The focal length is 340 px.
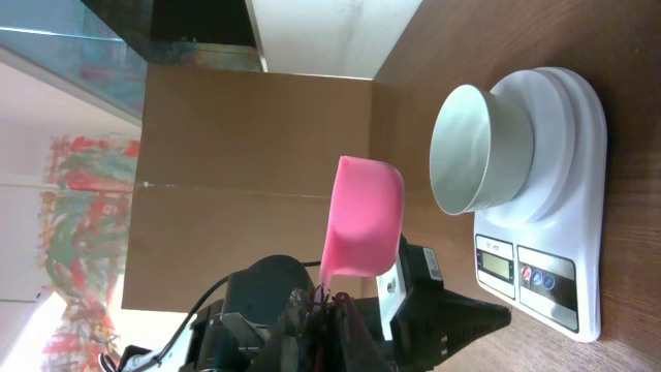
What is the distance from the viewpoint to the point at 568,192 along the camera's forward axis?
253mm

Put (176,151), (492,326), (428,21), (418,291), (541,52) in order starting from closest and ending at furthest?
1. (418,291)
2. (492,326)
3. (541,52)
4. (428,21)
5. (176,151)

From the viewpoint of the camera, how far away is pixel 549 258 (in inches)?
10.73

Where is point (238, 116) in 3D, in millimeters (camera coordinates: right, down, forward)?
(-298, -230, 1115)

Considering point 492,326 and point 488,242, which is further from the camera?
point 488,242

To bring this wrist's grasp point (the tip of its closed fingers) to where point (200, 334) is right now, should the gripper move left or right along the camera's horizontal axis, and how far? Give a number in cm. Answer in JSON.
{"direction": "left", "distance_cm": 12.6}

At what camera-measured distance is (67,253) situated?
95.27 inches

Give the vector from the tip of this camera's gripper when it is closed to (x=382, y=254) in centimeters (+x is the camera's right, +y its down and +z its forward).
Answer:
(1.8, -1.3, 1.3)

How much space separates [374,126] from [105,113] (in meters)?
1.624

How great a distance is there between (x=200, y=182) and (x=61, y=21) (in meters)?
0.671

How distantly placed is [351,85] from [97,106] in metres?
1.429

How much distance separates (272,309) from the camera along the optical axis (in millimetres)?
240

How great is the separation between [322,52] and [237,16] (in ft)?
1.132

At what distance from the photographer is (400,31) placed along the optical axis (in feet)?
2.696

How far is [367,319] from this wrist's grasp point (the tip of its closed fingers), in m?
0.213

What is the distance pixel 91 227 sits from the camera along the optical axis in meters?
2.443

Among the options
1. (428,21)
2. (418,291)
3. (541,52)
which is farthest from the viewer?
(428,21)

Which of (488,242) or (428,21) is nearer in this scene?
(488,242)

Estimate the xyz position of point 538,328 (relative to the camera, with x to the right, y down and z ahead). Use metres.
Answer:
(0.196, 0.132, 0.308)

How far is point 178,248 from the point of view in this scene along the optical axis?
1093 mm

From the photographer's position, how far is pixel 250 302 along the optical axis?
0.809 ft

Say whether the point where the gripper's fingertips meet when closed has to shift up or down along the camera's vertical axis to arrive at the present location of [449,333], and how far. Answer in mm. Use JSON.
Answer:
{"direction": "down", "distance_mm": 86}

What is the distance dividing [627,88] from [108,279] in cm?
295.1

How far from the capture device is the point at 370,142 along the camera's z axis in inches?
44.04

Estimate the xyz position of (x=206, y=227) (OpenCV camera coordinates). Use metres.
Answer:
(-0.399, 0.139, 1.099)

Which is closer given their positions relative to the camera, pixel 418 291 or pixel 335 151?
pixel 418 291

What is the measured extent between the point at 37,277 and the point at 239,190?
230.5 cm
